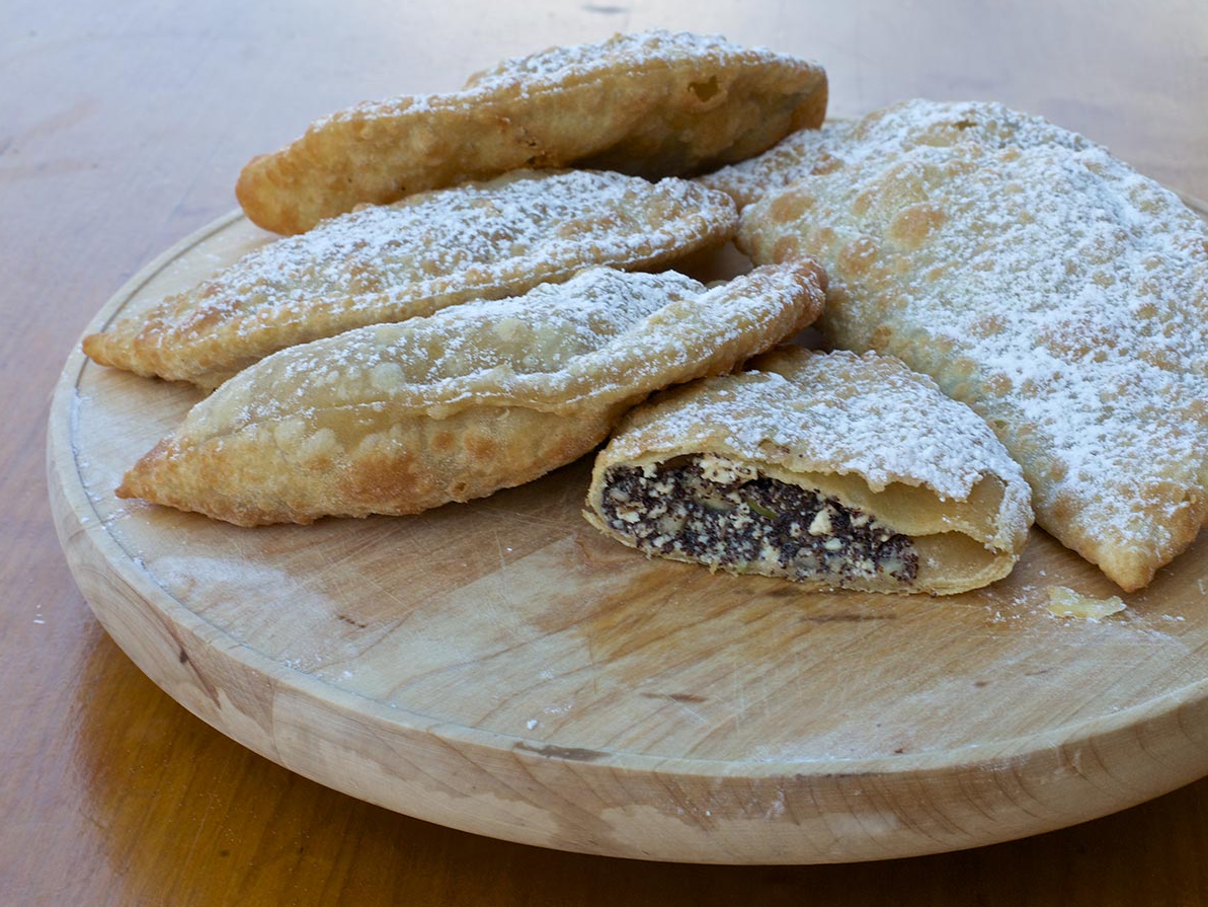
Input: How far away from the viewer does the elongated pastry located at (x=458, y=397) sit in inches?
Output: 17.8 in
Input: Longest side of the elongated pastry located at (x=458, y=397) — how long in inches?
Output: 6.2 in
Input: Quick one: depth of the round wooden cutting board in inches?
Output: 17.0 in
